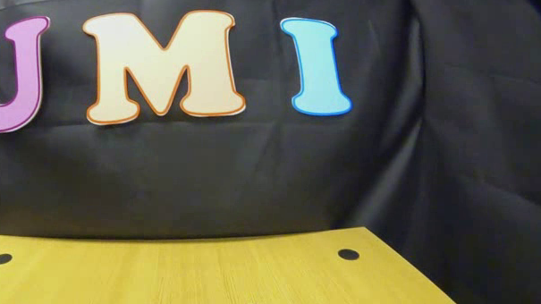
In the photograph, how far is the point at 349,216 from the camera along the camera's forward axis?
0.847m

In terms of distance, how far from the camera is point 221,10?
63.9 centimetres

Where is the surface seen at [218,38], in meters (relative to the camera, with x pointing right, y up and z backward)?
(-0.102, 0.315, -0.637)

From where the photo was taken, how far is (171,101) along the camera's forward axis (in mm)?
602

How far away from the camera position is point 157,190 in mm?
618

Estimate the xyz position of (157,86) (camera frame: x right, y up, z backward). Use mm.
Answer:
(-239, 173, -587)

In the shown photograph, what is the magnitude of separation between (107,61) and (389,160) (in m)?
0.860

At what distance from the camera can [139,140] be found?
58.4cm

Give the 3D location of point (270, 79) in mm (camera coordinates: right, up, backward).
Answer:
(10, 203, -691)

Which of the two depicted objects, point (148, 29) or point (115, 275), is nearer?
point (115, 275)

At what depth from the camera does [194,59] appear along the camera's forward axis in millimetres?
617

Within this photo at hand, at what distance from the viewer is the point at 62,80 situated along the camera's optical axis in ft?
1.622

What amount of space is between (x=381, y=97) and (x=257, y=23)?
16.72 inches

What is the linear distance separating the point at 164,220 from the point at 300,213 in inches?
14.43

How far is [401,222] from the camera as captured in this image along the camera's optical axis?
3.124 feet

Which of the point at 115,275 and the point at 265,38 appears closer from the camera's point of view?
the point at 115,275

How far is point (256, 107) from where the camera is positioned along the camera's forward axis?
681 millimetres

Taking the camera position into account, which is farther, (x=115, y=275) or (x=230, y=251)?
(x=230, y=251)

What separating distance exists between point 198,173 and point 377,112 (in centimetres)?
56.4

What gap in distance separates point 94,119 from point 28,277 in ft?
1.418

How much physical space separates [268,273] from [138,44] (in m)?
0.646
